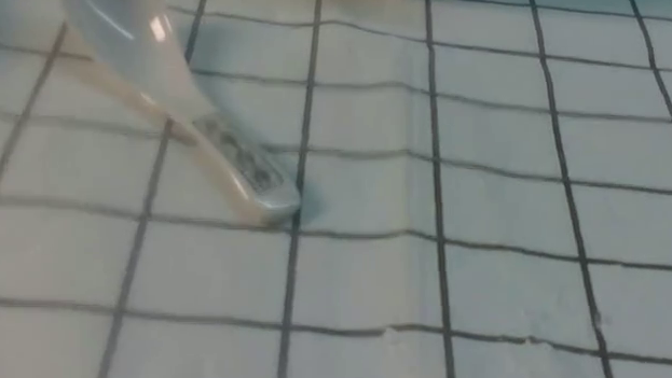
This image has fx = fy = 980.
[request] Report the depth value at the surface at <503, 184>. Give it in m. Format: JSON
[reply] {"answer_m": 0.350}
[request] How far into the scene is the surface at <146, 169>, counting from the camera? Give it in m. Format: JSON
[reply] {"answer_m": 0.340}
[request] I want the one farther from the camera, the surface at <521, 333> or the surface at <83, 95>. Format: JSON
[reply] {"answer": "surface at <83, 95>"}
[request] Depth estimate for the surface at <51, 86>, please. Give it in m. Format: JSON
[reply] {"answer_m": 0.368}
[request] What distance is the surface at <90, 325> from the camera at? Give it in m. Format: JSON
[reply] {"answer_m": 0.290}
[request] Depth estimate for the surface at <583, 165>, please. Give it in m. Format: JSON
[reply] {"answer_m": 0.363}
